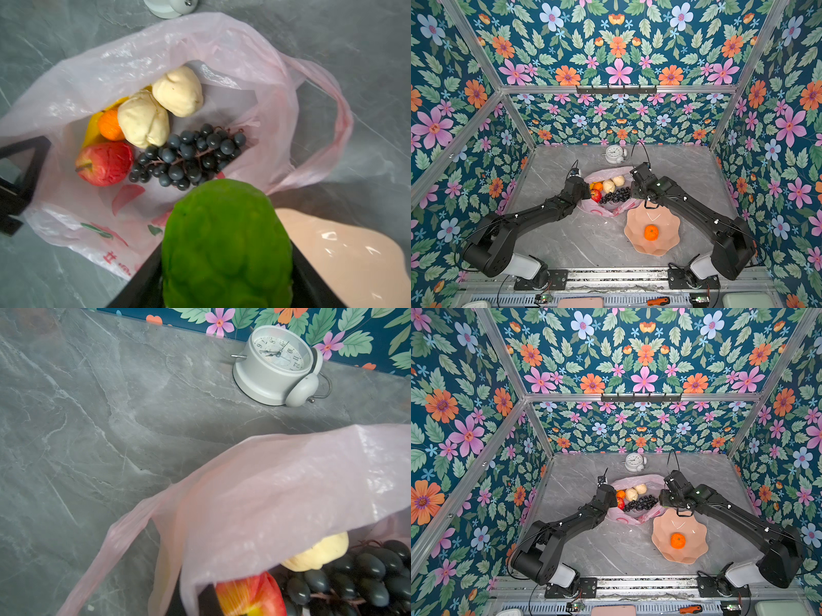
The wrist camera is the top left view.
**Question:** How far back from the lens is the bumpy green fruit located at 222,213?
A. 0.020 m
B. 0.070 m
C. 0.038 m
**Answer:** B.

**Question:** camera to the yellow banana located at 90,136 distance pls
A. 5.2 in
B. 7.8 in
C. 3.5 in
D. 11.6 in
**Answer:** D.

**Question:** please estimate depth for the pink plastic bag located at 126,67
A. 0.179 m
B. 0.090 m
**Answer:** A.

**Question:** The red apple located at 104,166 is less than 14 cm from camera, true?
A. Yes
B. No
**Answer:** B.

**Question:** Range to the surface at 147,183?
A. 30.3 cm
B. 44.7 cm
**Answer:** A.

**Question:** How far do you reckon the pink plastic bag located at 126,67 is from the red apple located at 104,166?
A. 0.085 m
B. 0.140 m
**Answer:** B.

